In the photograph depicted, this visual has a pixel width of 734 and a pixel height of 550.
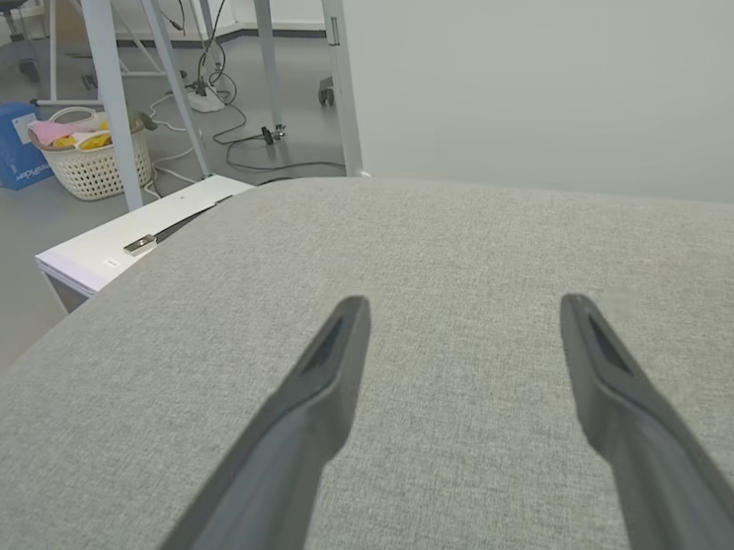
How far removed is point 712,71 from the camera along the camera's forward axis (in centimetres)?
47.7

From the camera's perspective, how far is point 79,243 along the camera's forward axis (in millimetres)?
807

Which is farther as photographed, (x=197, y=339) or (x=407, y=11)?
(x=407, y=11)

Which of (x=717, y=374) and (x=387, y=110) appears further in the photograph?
(x=387, y=110)

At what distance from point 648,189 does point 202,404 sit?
1.888ft

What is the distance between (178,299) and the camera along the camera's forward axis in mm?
329

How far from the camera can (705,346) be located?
22.2cm

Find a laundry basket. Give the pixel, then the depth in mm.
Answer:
(98, 158), 1281 mm

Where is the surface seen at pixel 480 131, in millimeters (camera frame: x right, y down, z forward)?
(152, -192, 632)

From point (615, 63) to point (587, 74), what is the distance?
33 millimetres

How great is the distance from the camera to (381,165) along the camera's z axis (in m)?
0.73

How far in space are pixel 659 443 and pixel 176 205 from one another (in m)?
0.90

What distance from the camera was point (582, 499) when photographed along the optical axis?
17.6 cm

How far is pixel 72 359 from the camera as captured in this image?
30.0 cm

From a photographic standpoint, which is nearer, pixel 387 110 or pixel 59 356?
pixel 59 356

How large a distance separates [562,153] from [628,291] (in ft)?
1.28

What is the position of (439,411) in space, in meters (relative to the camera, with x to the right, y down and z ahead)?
(0.033, 0.063, 0.220)

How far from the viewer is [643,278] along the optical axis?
27.2 cm
